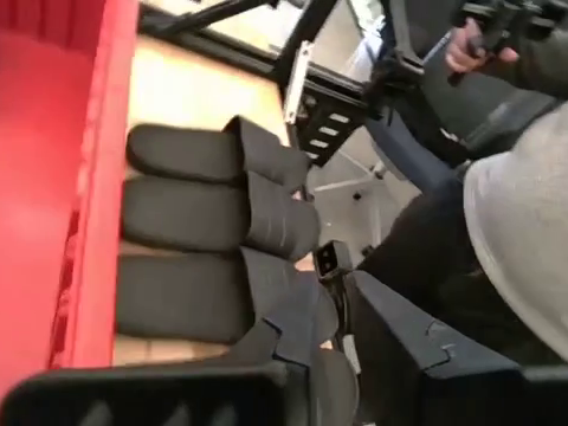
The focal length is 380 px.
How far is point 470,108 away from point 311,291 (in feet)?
5.067

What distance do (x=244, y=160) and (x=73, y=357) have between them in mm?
371

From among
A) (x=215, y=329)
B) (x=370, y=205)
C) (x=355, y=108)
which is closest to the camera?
(x=215, y=329)

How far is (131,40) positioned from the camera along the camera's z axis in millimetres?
325

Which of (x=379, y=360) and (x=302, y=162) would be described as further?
(x=302, y=162)

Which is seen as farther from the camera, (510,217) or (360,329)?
(510,217)

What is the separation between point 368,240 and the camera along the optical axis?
160.2 cm

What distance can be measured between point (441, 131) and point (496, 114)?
8.23 inches

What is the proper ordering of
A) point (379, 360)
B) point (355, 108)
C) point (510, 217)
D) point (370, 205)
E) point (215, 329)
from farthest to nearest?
1. point (370, 205)
2. point (355, 108)
3. point (510, 217)
4. point (215, 329)
5. point (379, 360)

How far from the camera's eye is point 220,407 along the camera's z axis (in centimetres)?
3.6

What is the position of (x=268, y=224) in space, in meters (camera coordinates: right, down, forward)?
(-0.019, 0.014, 0.467)

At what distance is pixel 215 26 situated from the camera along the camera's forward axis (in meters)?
0.787

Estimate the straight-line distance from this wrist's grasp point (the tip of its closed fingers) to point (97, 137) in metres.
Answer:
0.210

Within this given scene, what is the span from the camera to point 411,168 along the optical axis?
1.389 metres

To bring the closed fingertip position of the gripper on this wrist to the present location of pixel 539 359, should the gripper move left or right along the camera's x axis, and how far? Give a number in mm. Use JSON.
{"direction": "right", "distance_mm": 394}

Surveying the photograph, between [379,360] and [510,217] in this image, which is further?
[510,217]

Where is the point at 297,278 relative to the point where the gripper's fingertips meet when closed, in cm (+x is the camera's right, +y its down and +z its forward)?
(0.2, 5.9, 35.3)

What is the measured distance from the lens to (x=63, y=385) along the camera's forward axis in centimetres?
3.5

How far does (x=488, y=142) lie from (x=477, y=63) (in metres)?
0.908

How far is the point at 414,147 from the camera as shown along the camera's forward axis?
1.402 meters

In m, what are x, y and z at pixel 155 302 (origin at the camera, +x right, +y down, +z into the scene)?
(-0.130, 0.091, 0.392)

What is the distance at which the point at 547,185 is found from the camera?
513mm

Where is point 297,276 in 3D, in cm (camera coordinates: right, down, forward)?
(1.7, 7.7, 46.3)

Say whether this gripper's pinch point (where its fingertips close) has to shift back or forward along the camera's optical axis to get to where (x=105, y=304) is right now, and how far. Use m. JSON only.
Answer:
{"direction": "forward", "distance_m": 0.089}

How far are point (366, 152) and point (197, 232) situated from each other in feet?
4.966

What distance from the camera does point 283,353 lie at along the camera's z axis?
0.200 feet

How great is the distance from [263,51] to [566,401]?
856 millimetres
